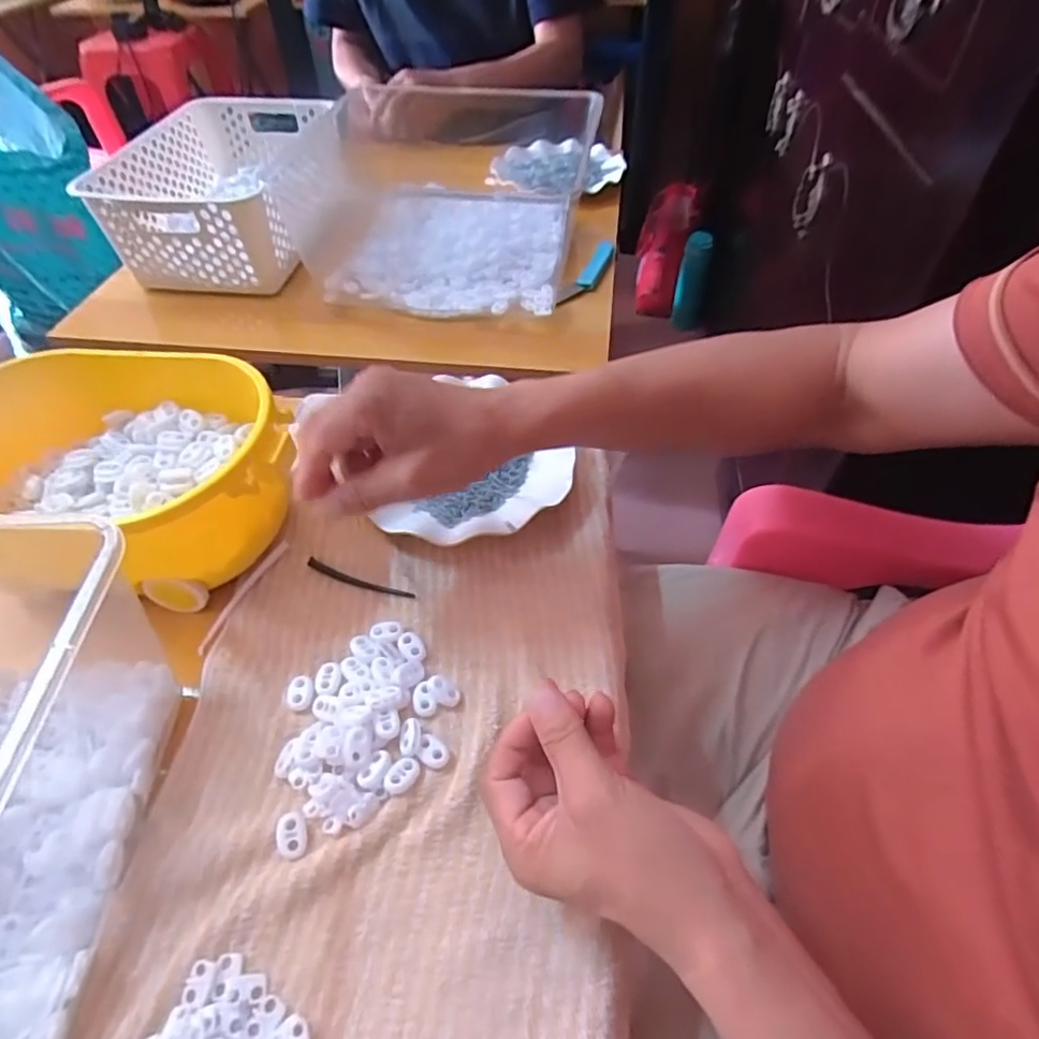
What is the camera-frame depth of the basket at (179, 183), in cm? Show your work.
Opposite edges: (68, 191), (328, 105)
Actual span across the view: about 33.1 cm
Span in the image = sqrt((328 - 68)^2 + (191 - 105)^2) = 274 px
Focal length: about 620 px
Depth = focal length * actual span / span in the image = 620 * 33.1 / 274 = 74.9 cm
